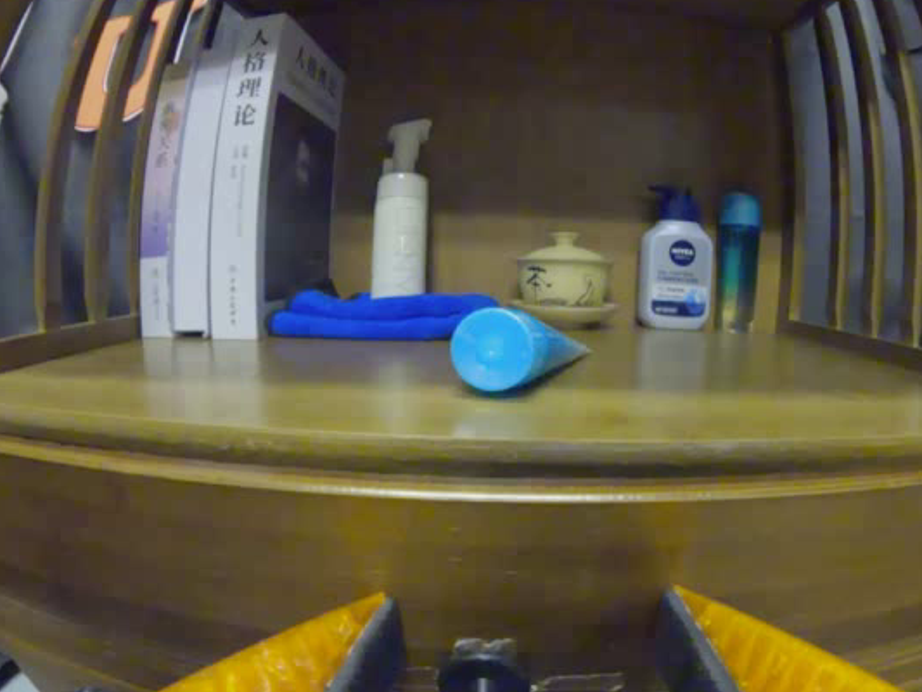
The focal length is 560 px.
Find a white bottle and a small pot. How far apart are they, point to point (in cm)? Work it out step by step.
White bottle: pixel (398, 217), depth ≈ 40.5 cm
Small pot: pixel (559, 274), depth ≈ 40.4 cm
Offset across the image ≈ 13.5 cm
Depth offset = 40.5 - 40.4 = 0.1 cm
Straight-line distance = sqrt(offset across the image^2 + depth offset^2) = sqrt(13.5^2 + 0.1^2) = 13.5 cm
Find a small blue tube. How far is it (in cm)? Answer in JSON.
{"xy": [505, 346], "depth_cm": 18.7}
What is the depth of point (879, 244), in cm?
33.1
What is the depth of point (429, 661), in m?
0.141
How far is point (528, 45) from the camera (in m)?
0.422
